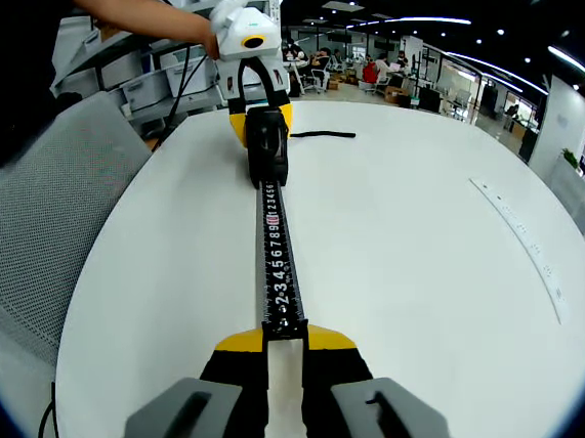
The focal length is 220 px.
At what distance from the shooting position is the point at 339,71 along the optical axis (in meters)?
4.489

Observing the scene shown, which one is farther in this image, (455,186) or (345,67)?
(345,67)

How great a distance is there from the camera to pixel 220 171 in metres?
0.280

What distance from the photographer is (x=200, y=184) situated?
259 millimetres

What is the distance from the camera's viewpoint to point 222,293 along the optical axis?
0.152m

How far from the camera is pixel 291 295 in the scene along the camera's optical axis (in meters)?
0.134

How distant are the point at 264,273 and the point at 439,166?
337 mm

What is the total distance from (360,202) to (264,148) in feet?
0.383

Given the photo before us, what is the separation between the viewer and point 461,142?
0.419m

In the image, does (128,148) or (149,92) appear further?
(149,92)

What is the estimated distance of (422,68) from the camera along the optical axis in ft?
11.965

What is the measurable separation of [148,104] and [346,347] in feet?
5.146

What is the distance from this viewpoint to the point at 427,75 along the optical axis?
12.221ft

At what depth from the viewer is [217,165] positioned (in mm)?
293

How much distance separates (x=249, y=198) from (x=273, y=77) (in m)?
0.169

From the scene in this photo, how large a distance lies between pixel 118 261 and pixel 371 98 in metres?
4.767

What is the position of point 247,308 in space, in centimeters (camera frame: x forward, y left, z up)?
(14.3, 3.2, -6.4)

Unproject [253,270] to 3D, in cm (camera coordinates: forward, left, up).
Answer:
(16.7, 3.1, -4.1)

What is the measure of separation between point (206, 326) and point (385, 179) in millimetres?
259

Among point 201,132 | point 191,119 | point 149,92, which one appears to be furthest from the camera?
point 149,92

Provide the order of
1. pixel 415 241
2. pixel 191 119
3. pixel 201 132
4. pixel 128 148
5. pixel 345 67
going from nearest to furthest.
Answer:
1. pixel 415 241
2. pixel 128 148
3. pixel 201 132
4. pixel 191 119
5. pixel 345 67

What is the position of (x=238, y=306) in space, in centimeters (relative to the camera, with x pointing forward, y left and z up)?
(14.4, 3.9, -6.3)
